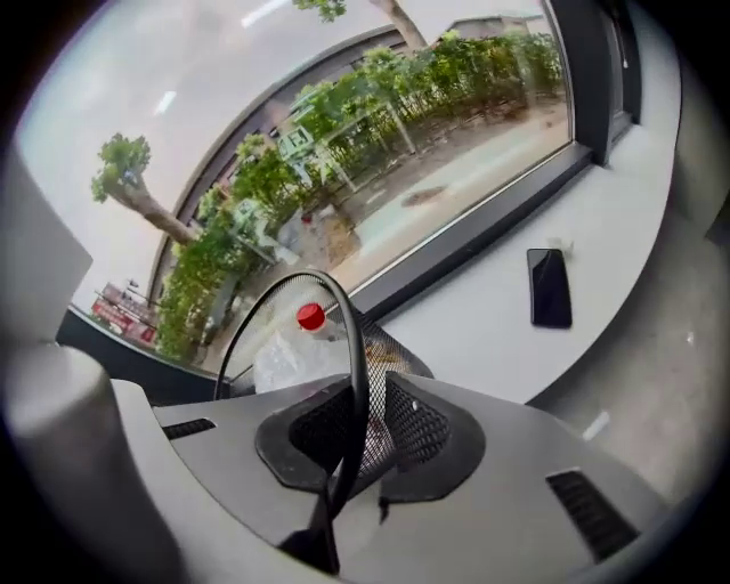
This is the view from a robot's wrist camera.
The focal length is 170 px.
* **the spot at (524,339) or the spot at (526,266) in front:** the spot at (524,339)
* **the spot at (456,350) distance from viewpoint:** 10 in
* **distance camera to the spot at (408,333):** 12 in
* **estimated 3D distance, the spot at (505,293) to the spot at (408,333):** 7 in
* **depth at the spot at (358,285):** 14 in
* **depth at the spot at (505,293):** 10 in
